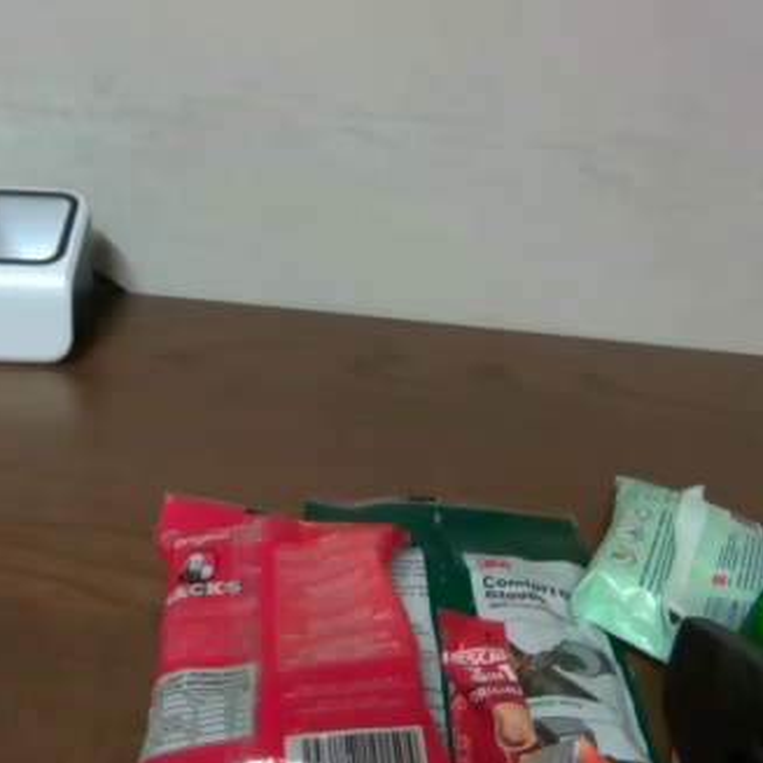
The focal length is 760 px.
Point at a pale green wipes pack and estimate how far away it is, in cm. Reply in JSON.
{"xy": [687, 558], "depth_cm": 33.7}
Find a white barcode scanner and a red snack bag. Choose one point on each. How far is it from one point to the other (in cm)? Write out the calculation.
White barcode scanner: at (17, 271), depth ≈ 48.9 cm
Red snack bag: at (495, 738), depth ≈ 25.8 cm
Offset in the image plane ≈ 31.6 cm
Depth offset = 48.9 - 25.8 = 23.1 cm
Total distance = √(offset in the image plane² + depth offset²) = √(31.6² + 23.1²) = 39.1 cm
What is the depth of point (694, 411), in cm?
51.0
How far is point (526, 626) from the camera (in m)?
0.31
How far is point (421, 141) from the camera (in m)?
0.54
